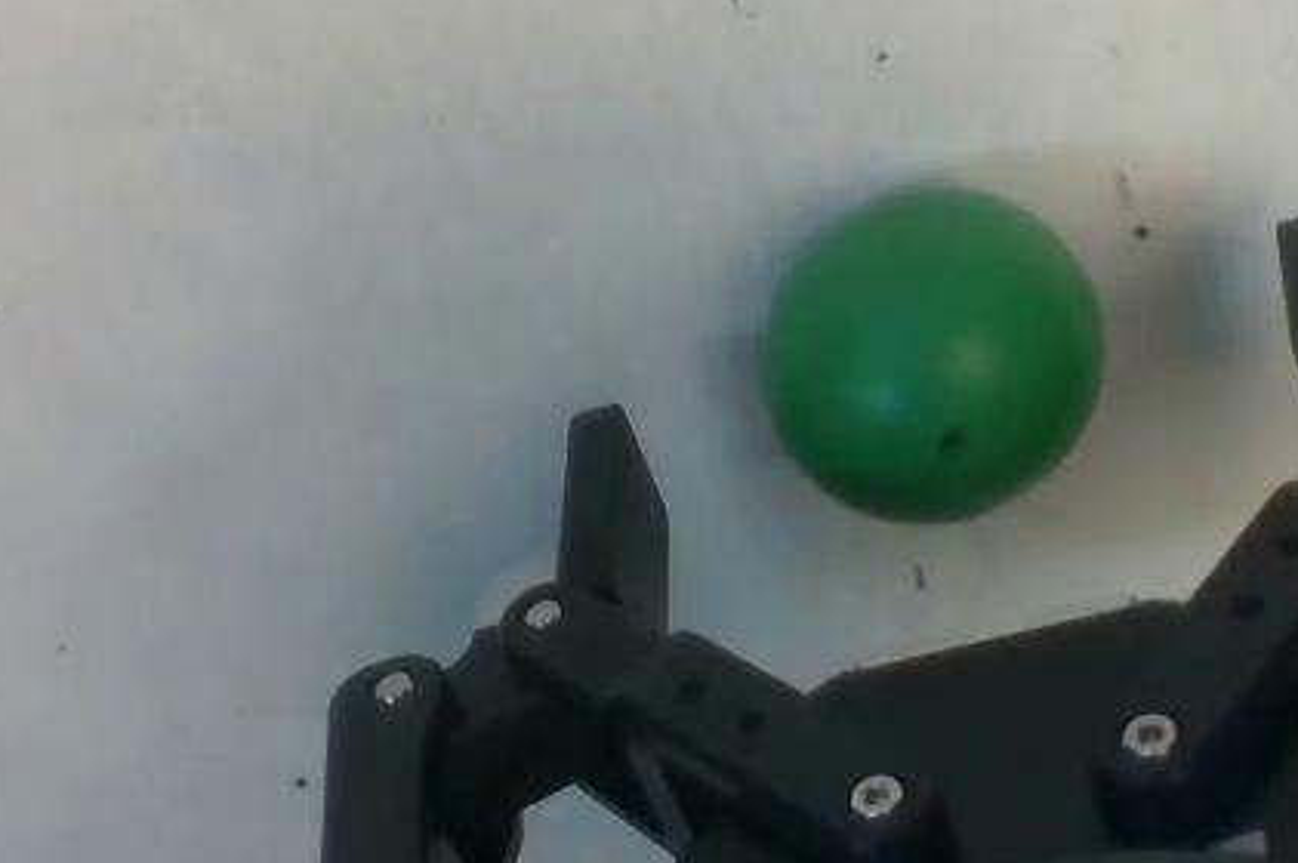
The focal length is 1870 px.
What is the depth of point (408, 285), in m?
0.262
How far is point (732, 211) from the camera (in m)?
0.254
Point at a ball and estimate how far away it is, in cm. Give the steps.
Position in the image: (935, 349)
Edge pixels: (783, 447), (1079, 262)
Size in pixels = √((1079 − 783)² + (447 − 262)²) = 349 px
Real size ≈ 4.3 cm
Depth = focal length × real size ÷ size in pixels = 1870 × 4.3 ÷ 349 = 23.0 cm
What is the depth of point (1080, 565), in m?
0.290
